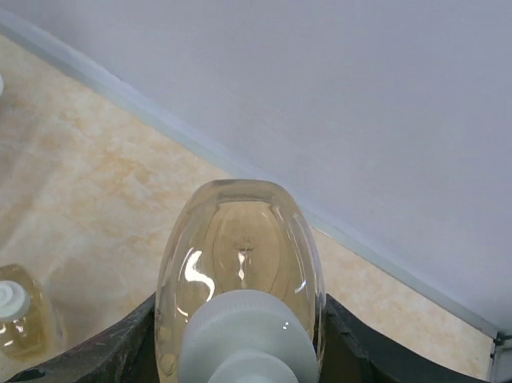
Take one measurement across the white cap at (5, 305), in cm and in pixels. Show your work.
True size ≈ 3.2 cm
Endpoints: (5, 281), (5, 321)
Apparent size = 321 - 281 = 40 px
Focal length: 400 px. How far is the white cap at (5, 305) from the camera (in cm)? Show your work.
Depth = focal length * true size / apparent size = 400 * 3.2 / 40 = 32.0 cm
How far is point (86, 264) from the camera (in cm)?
51.3
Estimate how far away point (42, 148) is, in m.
0.55
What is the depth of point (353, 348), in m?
0.09
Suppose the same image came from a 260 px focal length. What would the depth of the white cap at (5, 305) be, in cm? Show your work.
Depth = focal length * true size / apparent size = 260 * 3.2 / 40 = 20.8 cm
